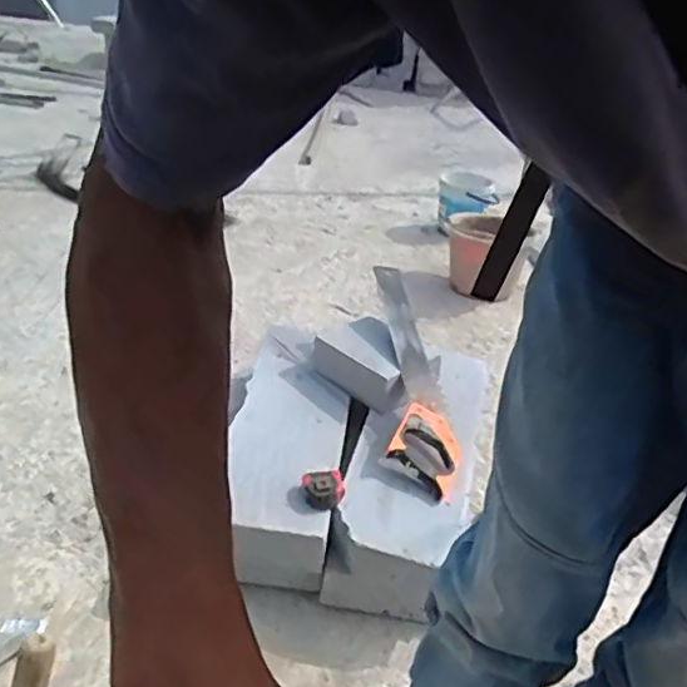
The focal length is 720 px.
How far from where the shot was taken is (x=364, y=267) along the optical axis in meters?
2.22

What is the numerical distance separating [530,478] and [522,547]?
0.05 meters

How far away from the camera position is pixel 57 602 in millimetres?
1088

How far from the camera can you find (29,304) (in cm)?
188.3

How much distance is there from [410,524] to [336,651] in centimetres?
21.5

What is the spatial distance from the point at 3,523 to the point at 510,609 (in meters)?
0.97

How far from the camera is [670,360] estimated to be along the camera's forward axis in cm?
51.4

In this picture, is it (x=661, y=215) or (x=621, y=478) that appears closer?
(x=661, y=215)

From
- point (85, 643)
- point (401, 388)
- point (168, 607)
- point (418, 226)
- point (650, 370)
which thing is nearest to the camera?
point (168, 607)

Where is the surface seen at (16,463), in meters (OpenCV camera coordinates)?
(-0.613, 0.225, 1.353)

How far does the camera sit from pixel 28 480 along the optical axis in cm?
130.7

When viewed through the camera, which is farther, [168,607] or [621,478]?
[621,478]

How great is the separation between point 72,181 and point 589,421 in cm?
249.8

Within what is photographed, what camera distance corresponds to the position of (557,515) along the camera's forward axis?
0.53 m

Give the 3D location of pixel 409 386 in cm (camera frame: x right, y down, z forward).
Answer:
(11.8, 7.8, 129.2)

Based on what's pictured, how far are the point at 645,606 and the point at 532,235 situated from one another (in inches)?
64.87

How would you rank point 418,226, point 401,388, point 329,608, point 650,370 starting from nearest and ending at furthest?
1. point 650,370
2. point 329,608
3. point 401,388
4. point 418,226

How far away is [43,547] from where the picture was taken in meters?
1.18

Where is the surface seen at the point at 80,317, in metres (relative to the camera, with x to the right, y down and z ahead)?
(-0.123, -0.012, 0.338)

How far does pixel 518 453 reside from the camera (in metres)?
0.56

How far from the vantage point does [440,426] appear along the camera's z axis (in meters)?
1.21

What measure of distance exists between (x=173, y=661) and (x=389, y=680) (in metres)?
0.85

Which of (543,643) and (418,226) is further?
(418,226)
